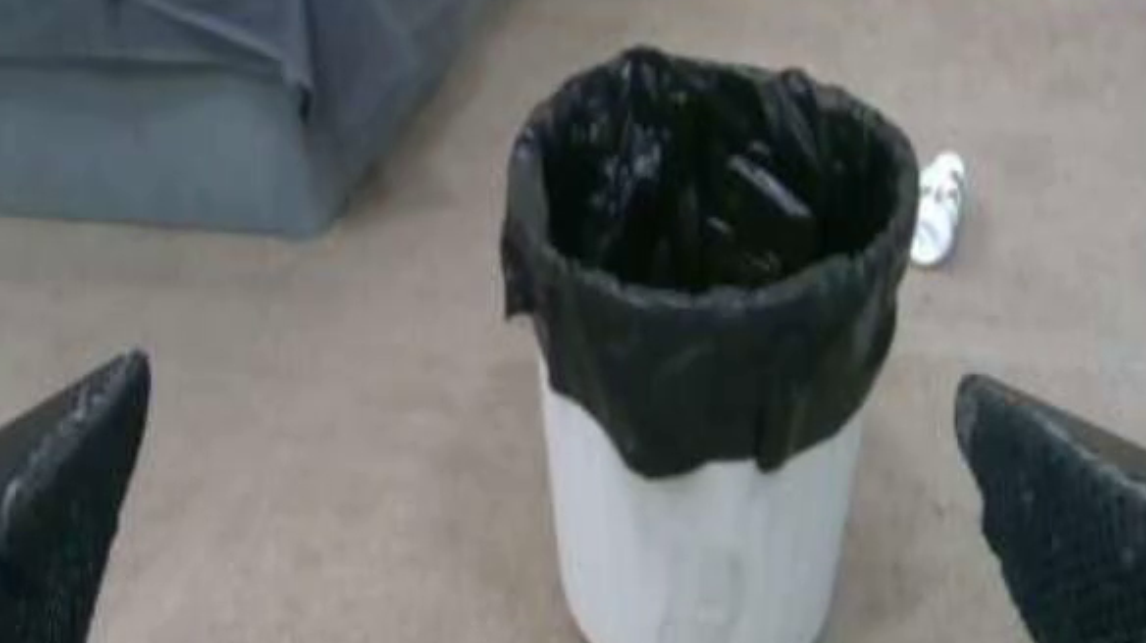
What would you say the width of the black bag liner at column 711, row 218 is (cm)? approximately 22.0 cm
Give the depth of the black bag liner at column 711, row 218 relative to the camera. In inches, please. approximately 27.8 in
